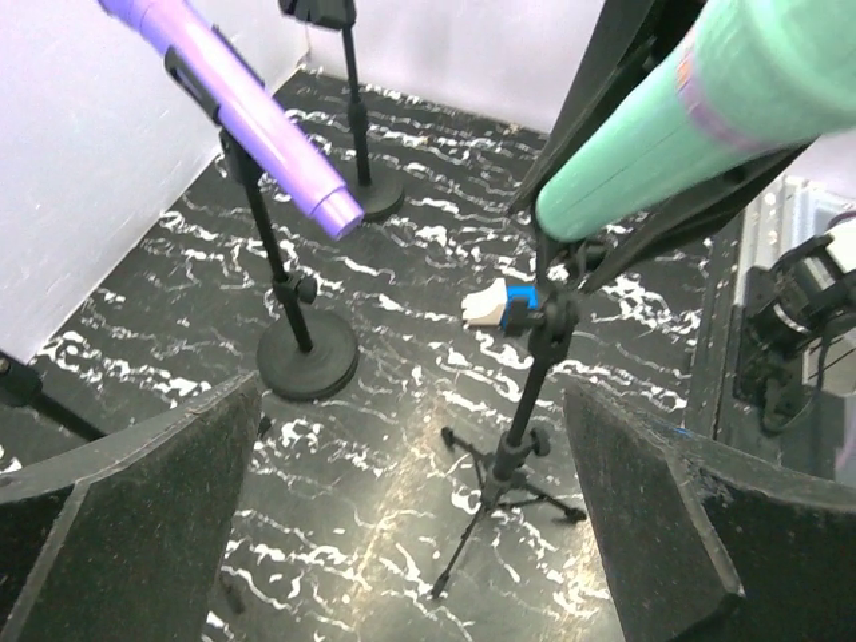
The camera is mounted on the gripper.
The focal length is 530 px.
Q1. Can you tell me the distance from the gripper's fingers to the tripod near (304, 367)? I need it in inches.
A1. 17.5 in

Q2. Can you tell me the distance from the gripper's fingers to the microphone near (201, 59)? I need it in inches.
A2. 10.5 in

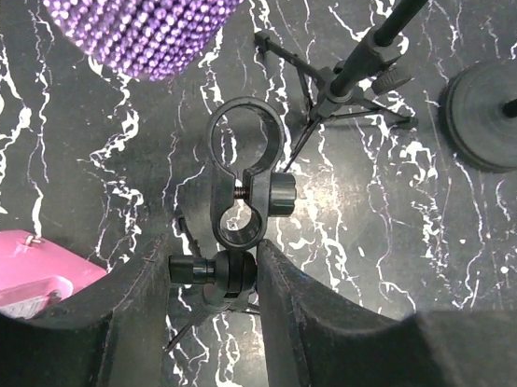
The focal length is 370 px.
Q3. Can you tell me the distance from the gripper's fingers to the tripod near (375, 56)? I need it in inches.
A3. 5.9 in

